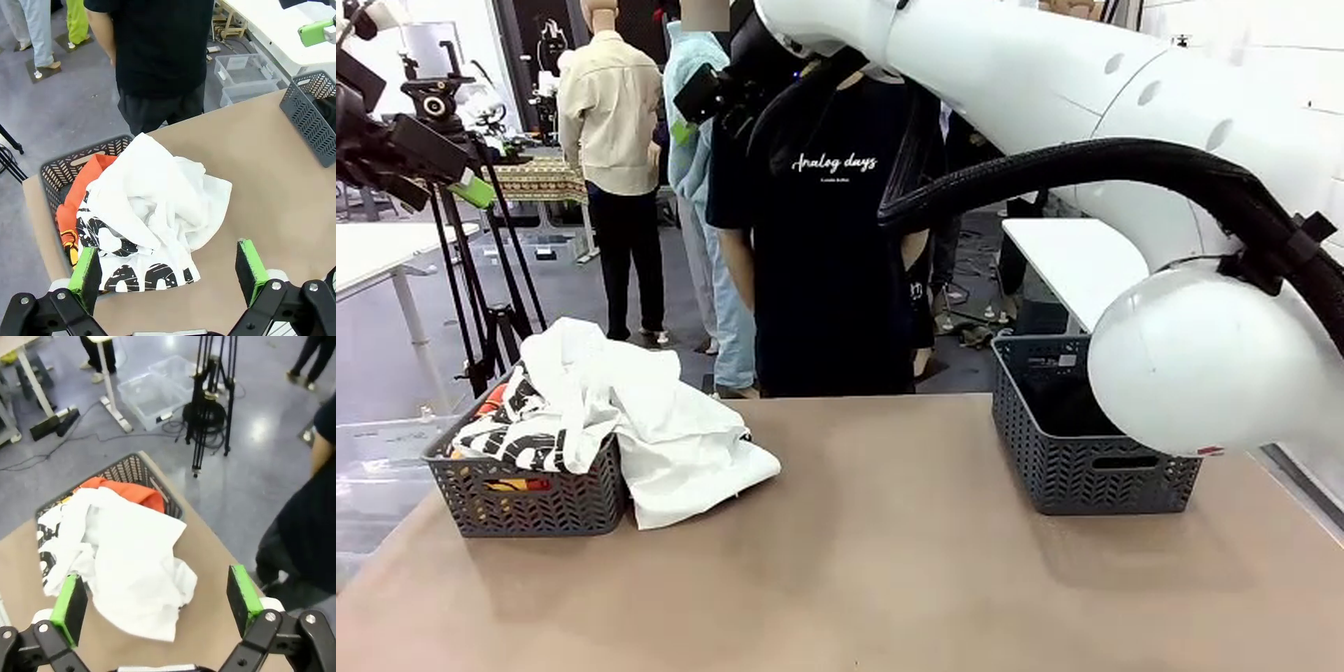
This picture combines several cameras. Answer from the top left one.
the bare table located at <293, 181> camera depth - 68.1 centimetres
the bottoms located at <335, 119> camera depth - 65.2 centimetres
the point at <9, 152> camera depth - 156.3 centimetres
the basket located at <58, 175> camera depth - 55.1 centimetres
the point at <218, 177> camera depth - 66.2 centimetres
